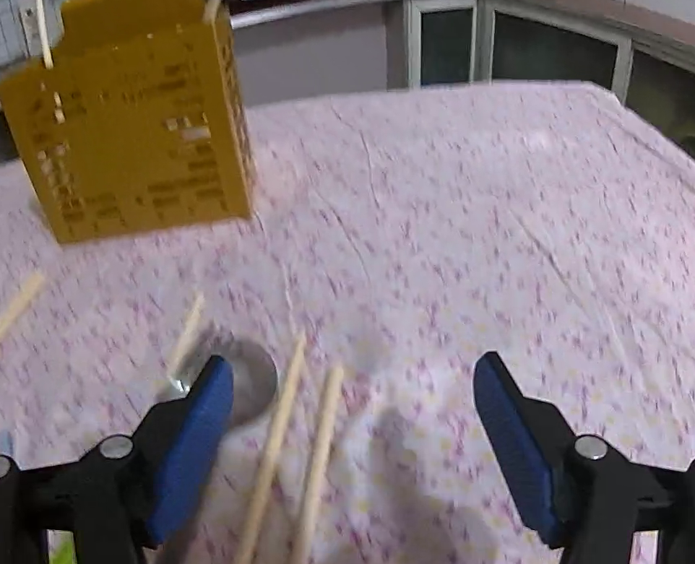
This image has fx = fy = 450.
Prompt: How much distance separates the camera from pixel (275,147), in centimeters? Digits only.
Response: 34.7

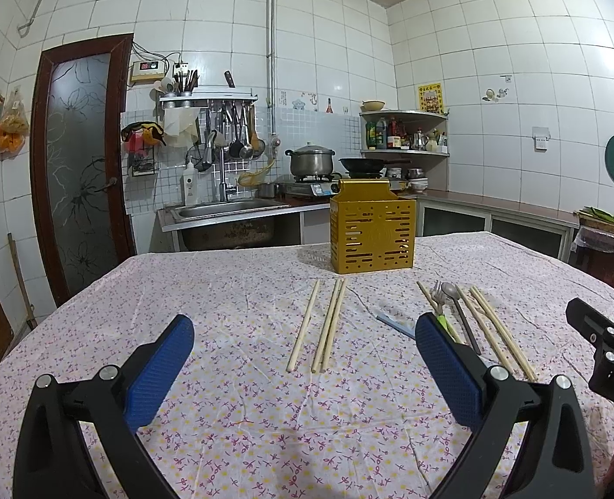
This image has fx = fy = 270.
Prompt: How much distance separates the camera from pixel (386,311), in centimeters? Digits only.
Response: 34.3

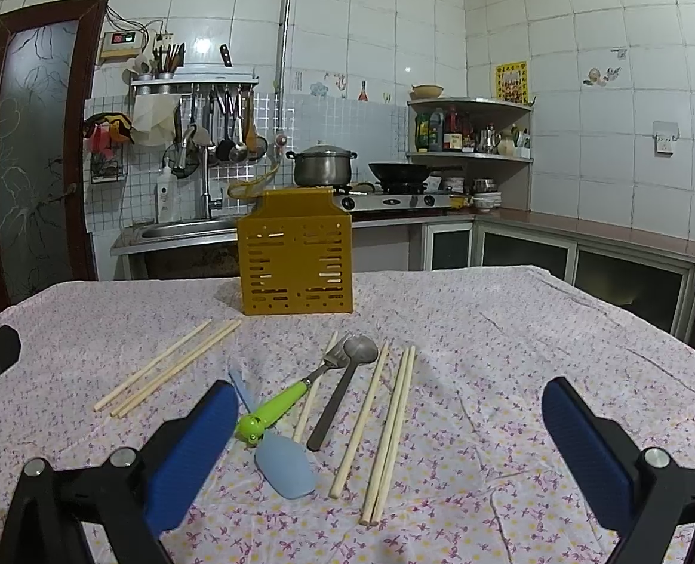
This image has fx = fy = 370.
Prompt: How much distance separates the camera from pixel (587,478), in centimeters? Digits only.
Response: 6.7

